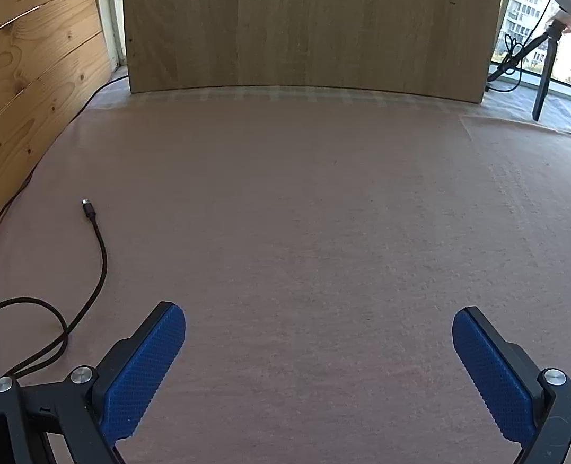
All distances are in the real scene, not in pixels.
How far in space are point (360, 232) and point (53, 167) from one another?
358mm

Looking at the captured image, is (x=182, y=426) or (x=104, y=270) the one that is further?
(x=104, y=270)

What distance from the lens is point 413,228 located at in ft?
0.86

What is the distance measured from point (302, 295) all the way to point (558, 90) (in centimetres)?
75.8

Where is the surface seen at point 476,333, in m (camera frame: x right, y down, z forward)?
(0.060, 0.034, 0.088)

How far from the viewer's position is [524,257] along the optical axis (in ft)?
0.79

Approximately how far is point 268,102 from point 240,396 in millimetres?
340

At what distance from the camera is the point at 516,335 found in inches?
7.66

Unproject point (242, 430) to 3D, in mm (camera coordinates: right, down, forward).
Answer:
(-28, 118, 168)

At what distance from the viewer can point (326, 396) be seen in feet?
0.59

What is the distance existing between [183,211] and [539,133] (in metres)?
0.51

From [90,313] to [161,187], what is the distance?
13.7 cm

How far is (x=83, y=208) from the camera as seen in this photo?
27.0cm

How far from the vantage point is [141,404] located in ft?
0.25

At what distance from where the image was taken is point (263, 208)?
0.28 metres

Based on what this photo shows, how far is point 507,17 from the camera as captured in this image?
1.326 ft

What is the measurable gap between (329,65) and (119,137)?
0.29 m

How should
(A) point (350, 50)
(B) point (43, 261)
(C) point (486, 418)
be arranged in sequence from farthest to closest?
(A) point (350, 50), (B) point (43, 261), (C) point (486, 418)

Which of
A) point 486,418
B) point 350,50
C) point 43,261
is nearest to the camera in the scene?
point 486,418

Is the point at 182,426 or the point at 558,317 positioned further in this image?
the point at 558,317

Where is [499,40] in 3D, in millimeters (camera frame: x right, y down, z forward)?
(383, -346, 422)

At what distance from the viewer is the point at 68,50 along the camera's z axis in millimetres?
345
